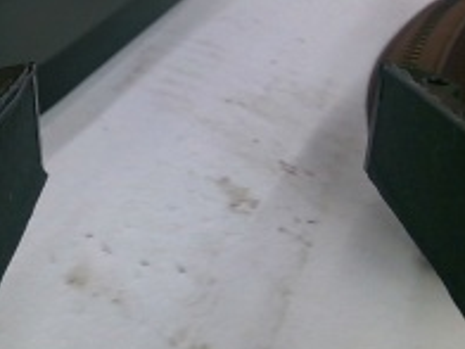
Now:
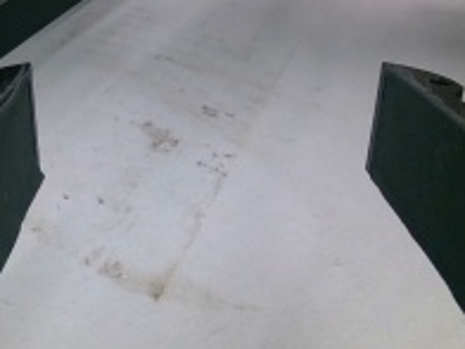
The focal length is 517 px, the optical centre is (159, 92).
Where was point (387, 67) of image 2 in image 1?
on the gripper
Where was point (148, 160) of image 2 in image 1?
[227, 223]
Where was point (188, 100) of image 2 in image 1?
[264, 154]
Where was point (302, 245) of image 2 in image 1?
[398, 334]
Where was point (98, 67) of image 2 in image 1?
[167, 110]
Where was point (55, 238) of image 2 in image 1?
[138, 313]
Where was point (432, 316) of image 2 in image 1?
out of view
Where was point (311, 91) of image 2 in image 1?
hidden
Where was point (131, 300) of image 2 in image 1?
out of view
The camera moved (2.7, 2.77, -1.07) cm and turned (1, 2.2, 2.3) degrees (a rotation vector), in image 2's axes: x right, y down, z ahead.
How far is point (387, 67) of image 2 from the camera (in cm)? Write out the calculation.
Same point in image 1: it moves with the camera, so can't triangulate
Depth ≈ 10.9 cm
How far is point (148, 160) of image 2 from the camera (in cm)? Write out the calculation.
Same point in image 1: (227, 223)
Lens distortion: small
Without the rotation = (227, 223) rotated by (-1, -2.2, -2.3) degrees = (213, 230)
Parallax in y = 230 − 160 = 70 px
Pixels from centre = 230 − 92 = 138 px
Depth = (focal length × move down − pixels from centre × move ahead) / parallax = (517 × 2.77 − 138 × (-1.07)) / 70 = (1432.09 − (-147.66)) / 70 = 1579.75 / 70 = 22.6 cm
